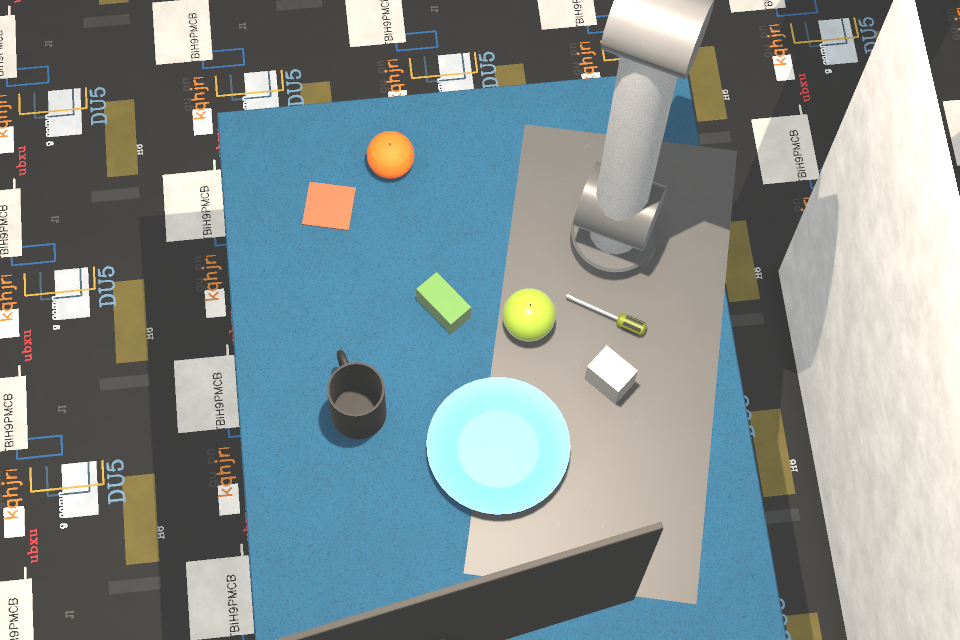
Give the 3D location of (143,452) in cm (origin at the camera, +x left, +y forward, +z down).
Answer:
(63.3, 357.2, 24.9)

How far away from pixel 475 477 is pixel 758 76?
1.554 meters

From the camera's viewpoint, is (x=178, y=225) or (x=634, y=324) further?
(x=178, y=225)

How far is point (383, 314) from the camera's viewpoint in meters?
2.731

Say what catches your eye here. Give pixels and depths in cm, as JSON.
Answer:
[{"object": "tile", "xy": [329, 206], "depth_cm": 278.9}, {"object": "plate", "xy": [498, 445], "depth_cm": 265.8}]

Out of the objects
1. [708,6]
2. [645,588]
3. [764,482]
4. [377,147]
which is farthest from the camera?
[764,482]

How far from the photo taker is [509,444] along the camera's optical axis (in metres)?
2.659

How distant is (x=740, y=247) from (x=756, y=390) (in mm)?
299

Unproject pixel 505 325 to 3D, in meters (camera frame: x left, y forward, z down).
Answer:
(-0.036, 2.692, 0.008)

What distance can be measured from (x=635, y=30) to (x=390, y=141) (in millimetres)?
668

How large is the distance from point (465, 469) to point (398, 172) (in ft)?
1.486

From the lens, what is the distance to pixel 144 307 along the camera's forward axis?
3.679 m

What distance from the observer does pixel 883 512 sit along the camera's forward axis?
3128 millimetres

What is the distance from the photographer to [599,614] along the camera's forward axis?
2577mm

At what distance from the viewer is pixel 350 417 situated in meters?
2.574

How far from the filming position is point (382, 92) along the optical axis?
3.861 m

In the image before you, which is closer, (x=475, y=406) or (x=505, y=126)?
(x=475, y=406)

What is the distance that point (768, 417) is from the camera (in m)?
3.622
